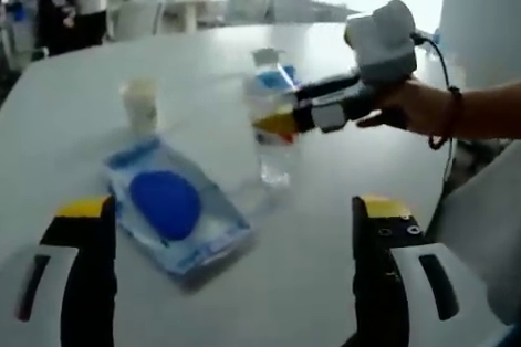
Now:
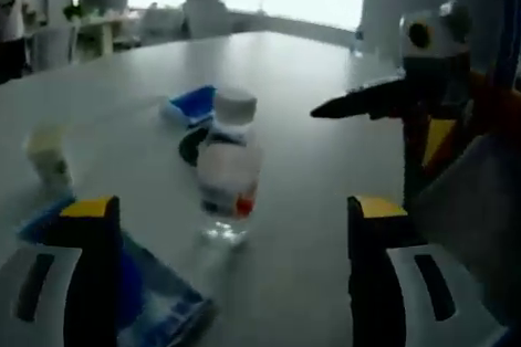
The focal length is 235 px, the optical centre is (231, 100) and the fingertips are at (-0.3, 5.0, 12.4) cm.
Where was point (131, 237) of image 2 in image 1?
[203, 172]
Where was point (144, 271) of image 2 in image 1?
[206, 199]
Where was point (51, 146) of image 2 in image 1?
[147, 93]
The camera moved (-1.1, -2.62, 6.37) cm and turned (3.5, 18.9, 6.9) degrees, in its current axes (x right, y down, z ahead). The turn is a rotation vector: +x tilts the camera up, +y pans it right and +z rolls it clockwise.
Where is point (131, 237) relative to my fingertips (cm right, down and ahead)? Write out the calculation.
In image 1: (203, 172)
Lens distortion: too large to triangulate
Depth ≈ 20.0 cm
Right of the camera ≈ -10.6 cm
Down from the camera ≈ 14.4 cm
From the fingertips = (right, down, depth) − fingertips = (-10.6, 14.4, 20.0) − (-0.3, 5.0, 12.4) = (-10.3, 9.4, 7.6) cm
Is that point where the fingertips would close? no
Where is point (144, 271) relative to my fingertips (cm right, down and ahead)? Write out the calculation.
In image 1: (206, 199)
Lens distortion: too large to triangulate
Depth ≈ 17.3 cm
Right of the camera ≈ -8.5 cm
Down from the camera ≈ 16.8 cm
From the fingertips = (right, down, depth) − fingertips = (-8.5, 16.8, 17.3) − (-0.3, 5.0, 12.4) = (-8.2, 11.8, 4.9) cm
Is that point where the fingertips would close? no
